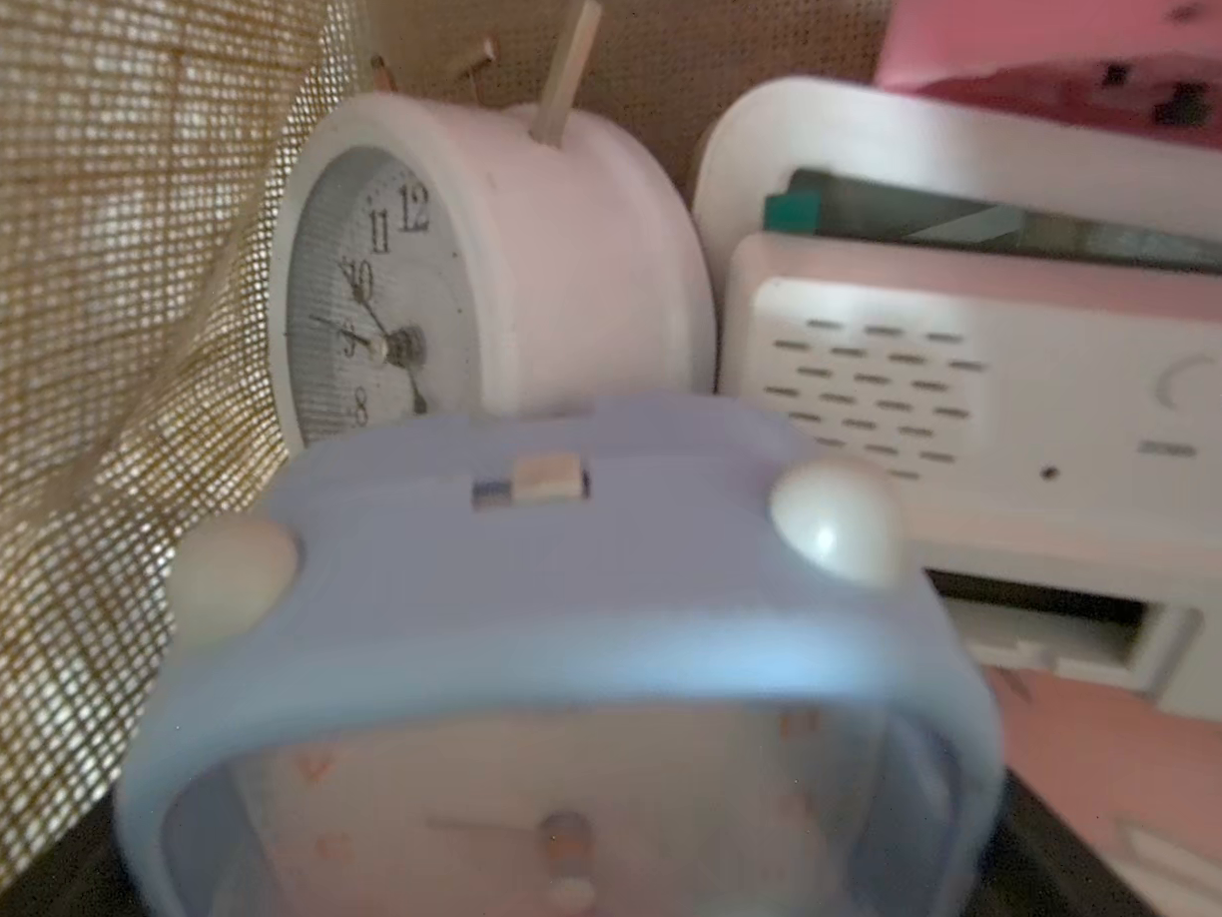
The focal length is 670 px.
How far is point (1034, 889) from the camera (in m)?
0.07
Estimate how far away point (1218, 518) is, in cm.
9.0
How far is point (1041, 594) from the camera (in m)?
0.10
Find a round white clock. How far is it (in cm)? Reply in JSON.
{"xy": [489, 274], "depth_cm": 8.7}
